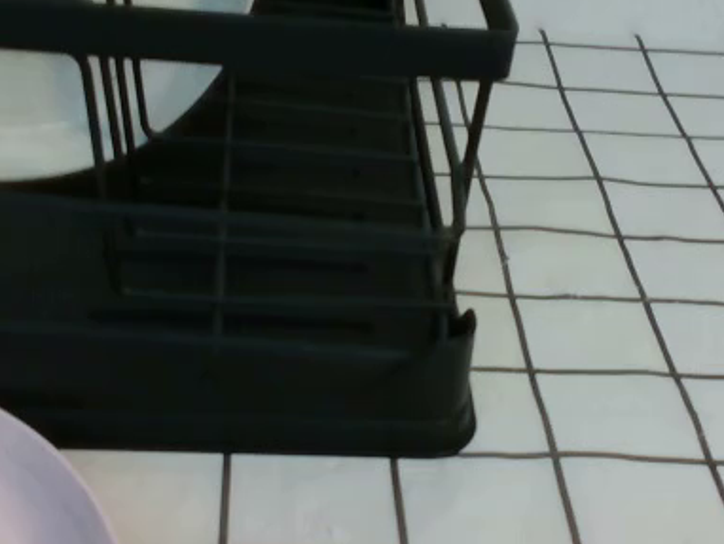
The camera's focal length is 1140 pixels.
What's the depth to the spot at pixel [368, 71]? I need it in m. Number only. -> 0.255
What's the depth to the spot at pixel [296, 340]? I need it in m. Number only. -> 0.359
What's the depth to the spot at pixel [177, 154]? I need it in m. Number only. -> 0.436
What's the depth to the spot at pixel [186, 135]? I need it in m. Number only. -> 0.447
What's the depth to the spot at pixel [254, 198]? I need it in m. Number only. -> 0.421
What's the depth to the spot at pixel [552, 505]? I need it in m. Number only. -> 0.336
